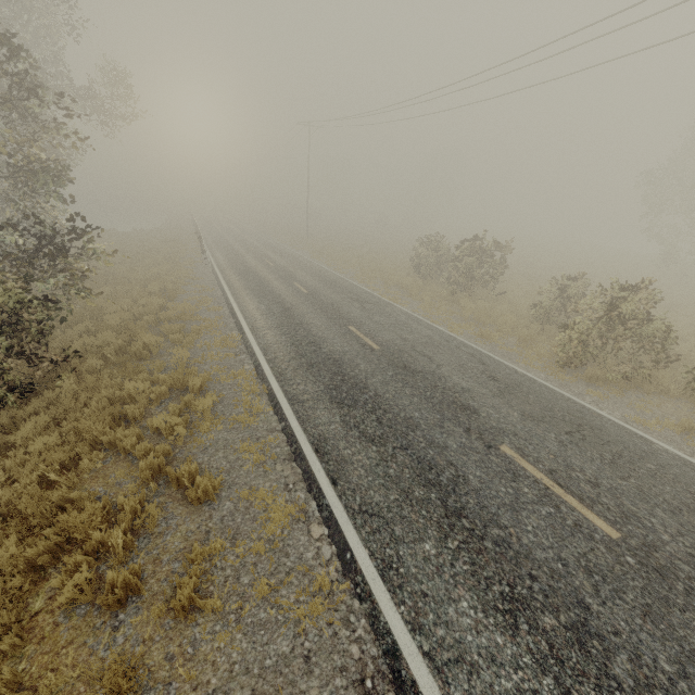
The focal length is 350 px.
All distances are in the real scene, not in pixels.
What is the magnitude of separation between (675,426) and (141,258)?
2782 cm

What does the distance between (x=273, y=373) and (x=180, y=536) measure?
4982 mm

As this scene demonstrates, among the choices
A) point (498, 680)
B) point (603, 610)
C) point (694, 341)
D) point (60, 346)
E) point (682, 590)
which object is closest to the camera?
point (498, 680)

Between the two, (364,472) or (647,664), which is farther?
(364,472)

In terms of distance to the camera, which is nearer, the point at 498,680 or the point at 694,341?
the point at 498,680

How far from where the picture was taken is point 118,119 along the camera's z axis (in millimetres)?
20234

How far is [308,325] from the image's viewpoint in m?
13.1

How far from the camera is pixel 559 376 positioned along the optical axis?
1062 centimetres

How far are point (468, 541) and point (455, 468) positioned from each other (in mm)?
1477

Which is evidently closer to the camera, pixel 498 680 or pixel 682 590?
pixel 498 680

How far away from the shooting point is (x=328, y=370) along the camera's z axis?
9.76m

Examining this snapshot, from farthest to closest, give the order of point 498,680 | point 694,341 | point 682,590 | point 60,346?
point 694,341 > point 60,346 > point 682,590 > point 498,680

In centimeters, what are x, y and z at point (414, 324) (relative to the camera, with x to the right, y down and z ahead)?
(270, -94, 1404)

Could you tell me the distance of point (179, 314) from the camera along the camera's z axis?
13273 millimetres

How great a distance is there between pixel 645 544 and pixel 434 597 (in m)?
3.37

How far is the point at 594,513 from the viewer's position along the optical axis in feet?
18.3

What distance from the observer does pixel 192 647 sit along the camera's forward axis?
12.8 feet

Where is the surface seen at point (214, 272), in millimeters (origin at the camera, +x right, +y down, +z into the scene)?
(-8284, -4700, 21641)

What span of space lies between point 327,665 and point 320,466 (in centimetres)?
290

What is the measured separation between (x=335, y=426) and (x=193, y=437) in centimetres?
291

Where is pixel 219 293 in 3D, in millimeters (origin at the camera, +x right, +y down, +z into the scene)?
(-6357, -2678, 17312)

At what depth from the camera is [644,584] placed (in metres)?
4.54
